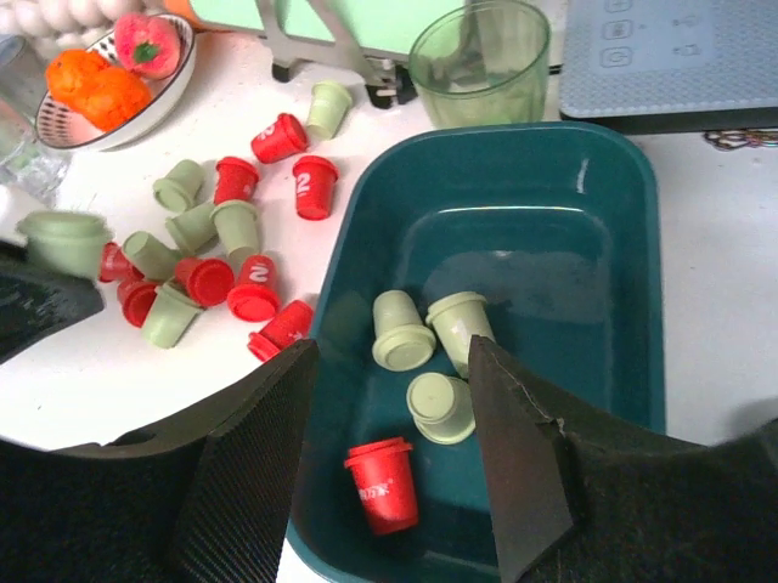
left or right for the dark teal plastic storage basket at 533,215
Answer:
right
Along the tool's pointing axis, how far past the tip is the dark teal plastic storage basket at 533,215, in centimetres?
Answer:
15.8
